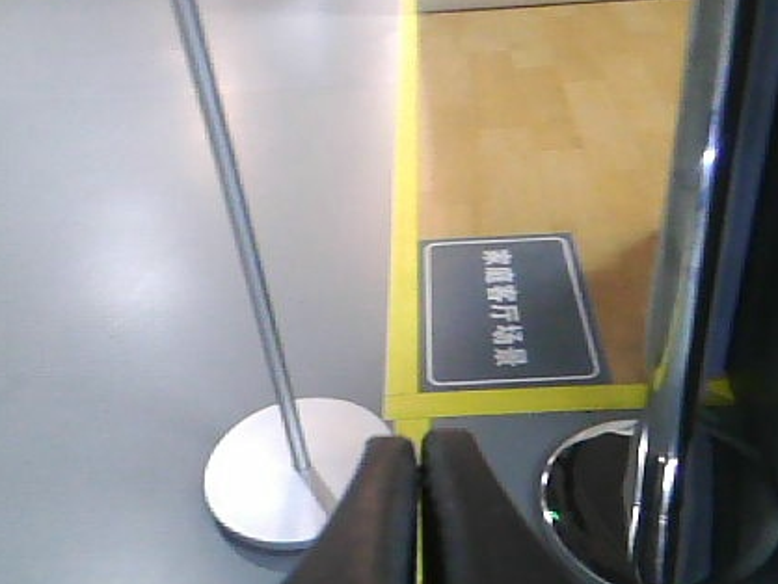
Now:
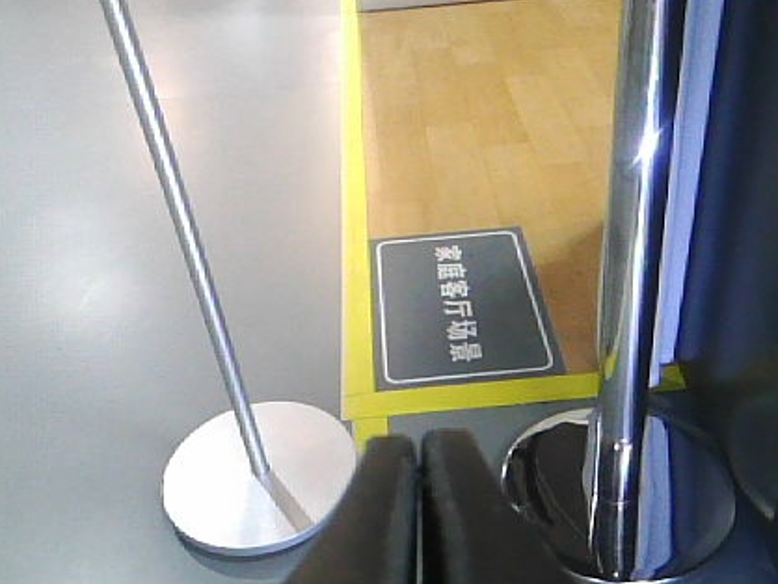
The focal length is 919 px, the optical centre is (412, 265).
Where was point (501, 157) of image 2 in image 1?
[555, 162]
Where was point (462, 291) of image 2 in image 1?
[510, 295]
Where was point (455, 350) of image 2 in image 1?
[499, 355]
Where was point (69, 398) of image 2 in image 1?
[119, 384]
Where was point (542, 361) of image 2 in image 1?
[588, 370]
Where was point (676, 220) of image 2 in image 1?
[734, 232]
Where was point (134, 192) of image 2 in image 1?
[190, 184]
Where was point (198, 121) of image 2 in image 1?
[254, 117]
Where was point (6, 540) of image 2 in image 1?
[53, 520]
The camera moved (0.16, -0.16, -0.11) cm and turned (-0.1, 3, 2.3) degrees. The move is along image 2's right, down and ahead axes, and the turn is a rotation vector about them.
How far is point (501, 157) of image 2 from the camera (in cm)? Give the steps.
Match in image 1: (555, 162)
Lens distortion: small
Without the rotation = (555, 162) rotated by (0.1, -3, -2.3) degrees = (502, 156)
Parallax in x = 502 − 501 = 1 px, too small to triangulate
Depth ≈ 206.2 cm
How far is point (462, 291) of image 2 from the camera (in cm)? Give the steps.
Match in image 1: (510, 295)
Lens distortion: small
Without the rotation = (510, 295) rotated by (0.1, -3, -2.3) degrees = (463, 290)
Parallax in x = 463 − 462 = 1 px, too small to triangulate
Depth ≈ 166.0 cm
